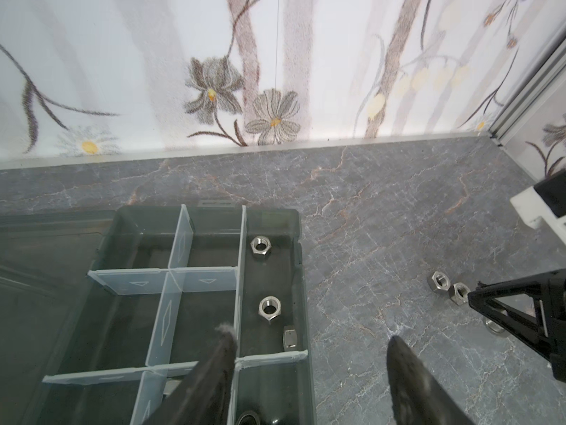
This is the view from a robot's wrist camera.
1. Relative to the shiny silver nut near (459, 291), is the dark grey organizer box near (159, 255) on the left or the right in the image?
Left
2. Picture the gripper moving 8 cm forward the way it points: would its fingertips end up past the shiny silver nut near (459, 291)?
No
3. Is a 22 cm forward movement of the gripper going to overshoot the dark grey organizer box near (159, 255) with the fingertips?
Yes
